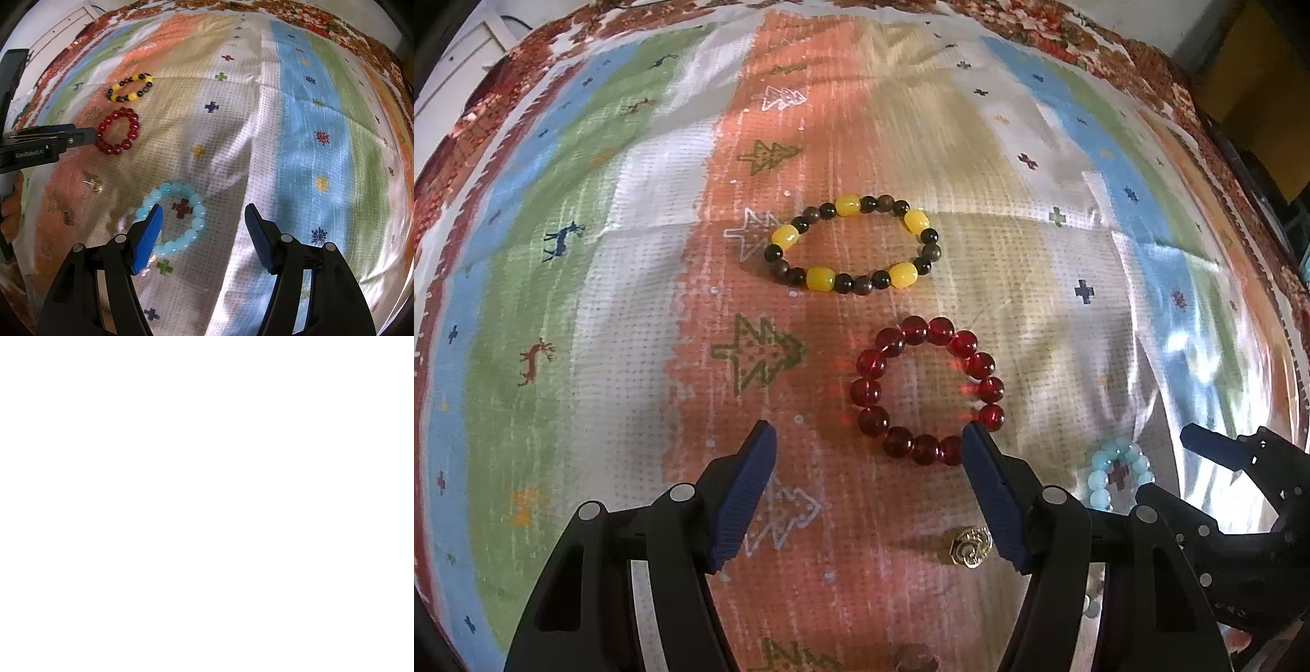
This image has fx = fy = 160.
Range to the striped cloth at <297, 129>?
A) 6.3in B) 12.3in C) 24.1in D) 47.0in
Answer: A) 6.3in
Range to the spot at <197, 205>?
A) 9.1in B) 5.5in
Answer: B) 5.5in
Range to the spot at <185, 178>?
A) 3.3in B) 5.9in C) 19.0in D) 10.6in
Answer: B) 5.9in
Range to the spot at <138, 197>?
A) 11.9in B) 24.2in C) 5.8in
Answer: C) 5.8in
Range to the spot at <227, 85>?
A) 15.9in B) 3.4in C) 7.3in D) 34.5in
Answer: C) 7.3in
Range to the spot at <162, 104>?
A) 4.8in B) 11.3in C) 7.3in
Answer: C) 7.3in
